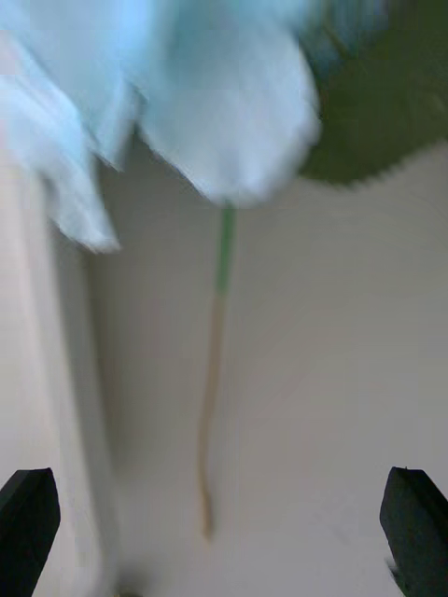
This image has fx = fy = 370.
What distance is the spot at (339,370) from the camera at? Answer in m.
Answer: It's 0.205 m away.
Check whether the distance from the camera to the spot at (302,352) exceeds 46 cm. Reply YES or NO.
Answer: NO.
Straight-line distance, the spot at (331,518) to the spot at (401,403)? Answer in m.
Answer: 0.086 m
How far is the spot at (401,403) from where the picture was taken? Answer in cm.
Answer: The depth is 21.4 cm.
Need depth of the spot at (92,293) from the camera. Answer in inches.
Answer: I'd estimate 7.2 in.
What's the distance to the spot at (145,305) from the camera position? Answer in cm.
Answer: 18.7 cm, roughly.
